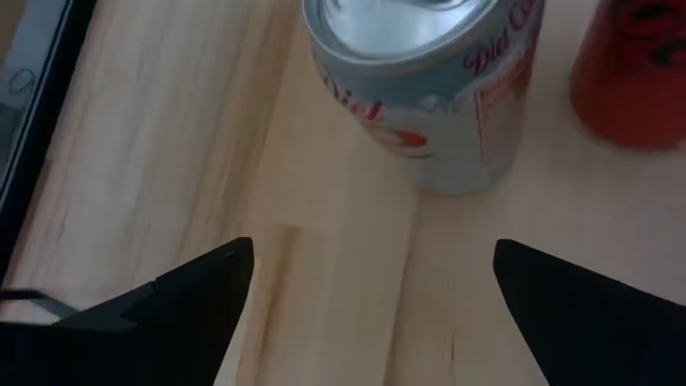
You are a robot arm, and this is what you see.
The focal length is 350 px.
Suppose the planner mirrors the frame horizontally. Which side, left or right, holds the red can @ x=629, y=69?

left

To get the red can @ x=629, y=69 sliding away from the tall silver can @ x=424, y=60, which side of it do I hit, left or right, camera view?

left

